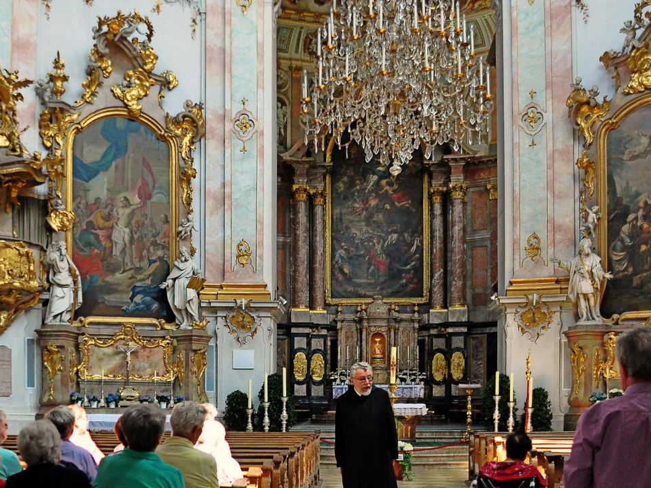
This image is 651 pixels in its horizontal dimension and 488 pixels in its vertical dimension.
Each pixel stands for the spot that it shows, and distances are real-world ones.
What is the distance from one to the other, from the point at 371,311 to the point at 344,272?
5.38 feet

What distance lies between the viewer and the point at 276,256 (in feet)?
75.8

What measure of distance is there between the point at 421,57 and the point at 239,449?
22.2 ft

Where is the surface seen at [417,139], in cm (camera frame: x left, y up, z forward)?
(-143, 163, 1663)

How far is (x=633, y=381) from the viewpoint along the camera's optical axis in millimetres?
4722

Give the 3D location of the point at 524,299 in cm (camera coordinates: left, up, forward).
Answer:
(-381, -107, 2051)

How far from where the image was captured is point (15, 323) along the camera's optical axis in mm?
18120

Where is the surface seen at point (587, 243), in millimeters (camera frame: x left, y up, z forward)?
(-4818, 6, 19763)

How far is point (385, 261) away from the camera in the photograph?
27264 mm

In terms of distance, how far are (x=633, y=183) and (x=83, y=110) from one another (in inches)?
412

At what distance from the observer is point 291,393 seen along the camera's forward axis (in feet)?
80.4

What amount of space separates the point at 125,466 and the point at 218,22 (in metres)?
16.8

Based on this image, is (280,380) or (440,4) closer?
(440,4)

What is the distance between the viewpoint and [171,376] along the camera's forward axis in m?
19.7

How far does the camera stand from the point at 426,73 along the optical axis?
15.7 metres

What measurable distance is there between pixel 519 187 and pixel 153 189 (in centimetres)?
716

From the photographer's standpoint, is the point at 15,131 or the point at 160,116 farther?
the point at 160,116

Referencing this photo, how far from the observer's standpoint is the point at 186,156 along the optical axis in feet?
67.8

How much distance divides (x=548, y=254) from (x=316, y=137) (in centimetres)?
546

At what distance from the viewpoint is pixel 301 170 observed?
1050 inches

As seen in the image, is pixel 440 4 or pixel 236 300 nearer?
pixel 440 4
